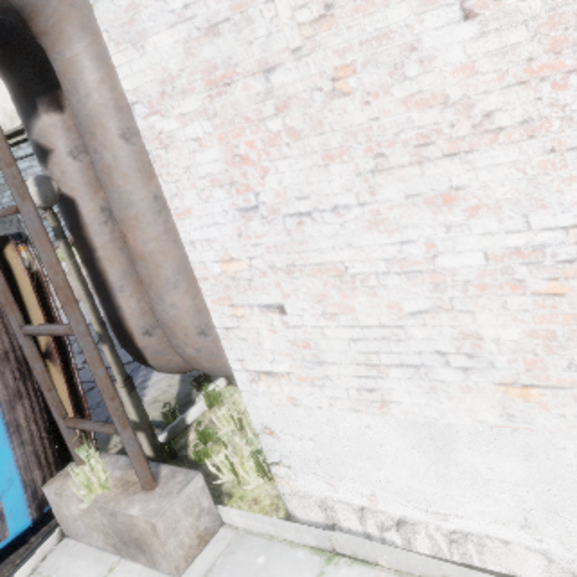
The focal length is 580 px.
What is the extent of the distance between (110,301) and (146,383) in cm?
331

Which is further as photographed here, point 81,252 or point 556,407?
point 81,252

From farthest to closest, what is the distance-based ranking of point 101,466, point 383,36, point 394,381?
1. point 101,466
2. point 394,381
3. point 383,36

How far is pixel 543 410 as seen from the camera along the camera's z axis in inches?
133

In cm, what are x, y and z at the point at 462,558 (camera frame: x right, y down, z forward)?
(125, 187, 435)

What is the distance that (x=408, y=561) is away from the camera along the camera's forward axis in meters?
4.39

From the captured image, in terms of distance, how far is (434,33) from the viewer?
8.86 feet

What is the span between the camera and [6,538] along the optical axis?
19.6ft

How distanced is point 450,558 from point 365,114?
3260 millimetres

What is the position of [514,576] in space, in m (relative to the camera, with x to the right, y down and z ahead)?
(1.54, 1.90, 4.14)

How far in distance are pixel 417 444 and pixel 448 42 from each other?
8.75 ft

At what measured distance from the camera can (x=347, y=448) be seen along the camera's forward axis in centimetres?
452

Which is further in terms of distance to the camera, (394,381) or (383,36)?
(394,381)

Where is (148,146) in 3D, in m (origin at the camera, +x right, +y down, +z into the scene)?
(-1.05, -1.08, 4.25)

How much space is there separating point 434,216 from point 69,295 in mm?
3089

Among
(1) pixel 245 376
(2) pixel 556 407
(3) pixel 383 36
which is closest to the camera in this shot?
(3) pixel 383 36

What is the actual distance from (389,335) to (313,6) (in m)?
2.07

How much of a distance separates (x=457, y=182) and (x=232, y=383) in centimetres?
569

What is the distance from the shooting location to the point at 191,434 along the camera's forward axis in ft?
24.0

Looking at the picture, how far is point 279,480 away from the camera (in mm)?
5212

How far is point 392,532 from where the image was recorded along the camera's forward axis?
15.3 feet

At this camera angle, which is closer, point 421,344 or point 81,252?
point 421,344

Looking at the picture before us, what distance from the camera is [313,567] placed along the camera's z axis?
4834 millimetres
